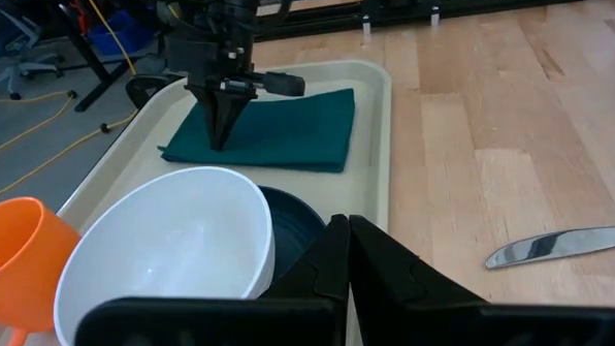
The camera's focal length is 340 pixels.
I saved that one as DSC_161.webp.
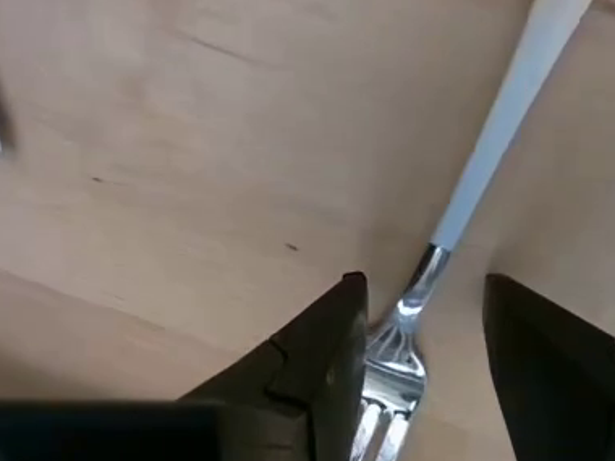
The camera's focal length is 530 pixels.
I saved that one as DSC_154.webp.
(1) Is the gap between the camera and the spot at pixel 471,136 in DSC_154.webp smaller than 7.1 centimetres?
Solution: no
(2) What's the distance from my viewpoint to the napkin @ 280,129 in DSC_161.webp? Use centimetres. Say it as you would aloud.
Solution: forty centimetres
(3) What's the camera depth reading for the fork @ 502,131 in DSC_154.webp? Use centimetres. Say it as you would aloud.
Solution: nine centimetres
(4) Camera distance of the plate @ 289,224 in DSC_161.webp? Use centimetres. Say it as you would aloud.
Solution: twenty-nine centimetres
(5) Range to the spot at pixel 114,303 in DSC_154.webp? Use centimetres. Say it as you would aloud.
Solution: fourteen centimetres
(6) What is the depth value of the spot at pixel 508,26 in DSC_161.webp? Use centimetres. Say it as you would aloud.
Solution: forty-eight centimetres
